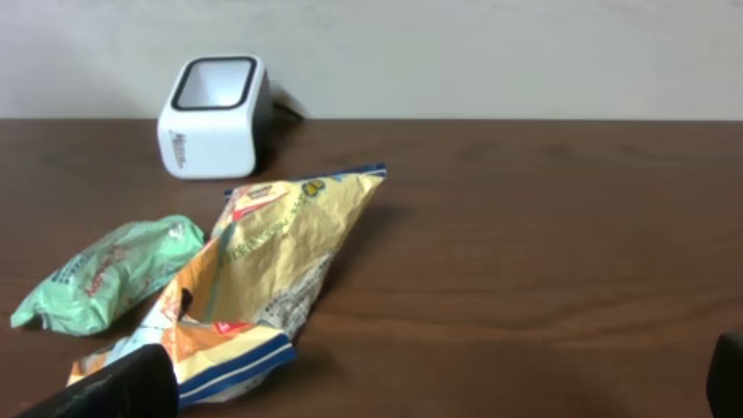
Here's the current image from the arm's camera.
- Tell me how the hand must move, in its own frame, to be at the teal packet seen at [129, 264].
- Move 202mm left, 109mm down and 220mm forward.
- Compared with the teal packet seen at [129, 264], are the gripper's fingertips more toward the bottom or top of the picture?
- The gripper's fingertips are nearer the bottom of the picture than the teal packet seen at [129, 264].
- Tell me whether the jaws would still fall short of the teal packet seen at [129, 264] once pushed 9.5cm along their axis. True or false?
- True
